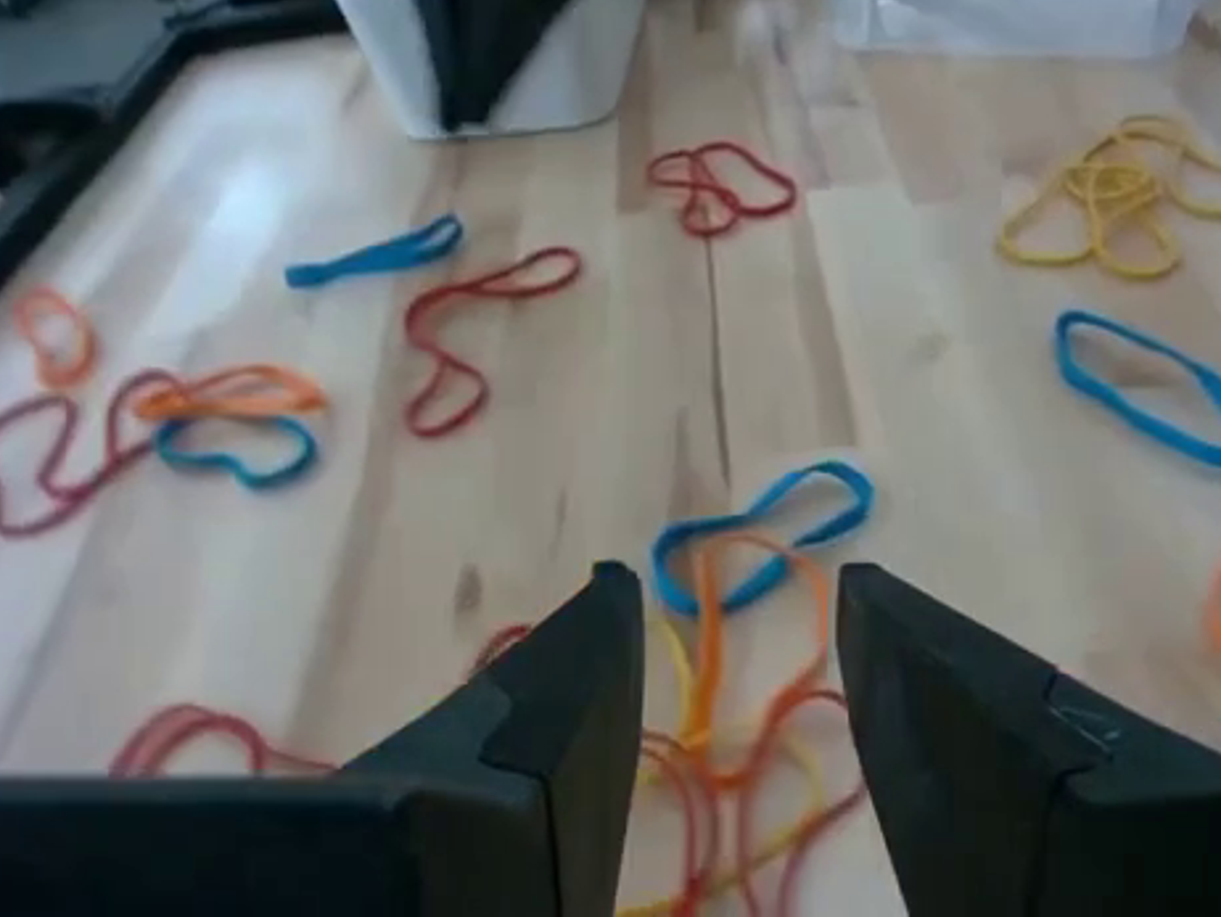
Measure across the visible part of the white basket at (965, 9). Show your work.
Physical size ≈ 17.7 cm
Edges: (833, 11), (1195, 11)
Size in the image = 1195 - 833 = 362 px
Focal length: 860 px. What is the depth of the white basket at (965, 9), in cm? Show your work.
Distance = focal length * physical size / size in the image = 860 * 17.7 / 362 = 42.0 cm
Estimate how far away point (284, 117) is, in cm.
51.9
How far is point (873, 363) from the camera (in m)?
0.309
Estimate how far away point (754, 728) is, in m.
0.225
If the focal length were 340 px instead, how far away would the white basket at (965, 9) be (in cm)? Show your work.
Distance = focal length * physical size / size in the image = 340 * 17.7 / 362 = 16.6 cm
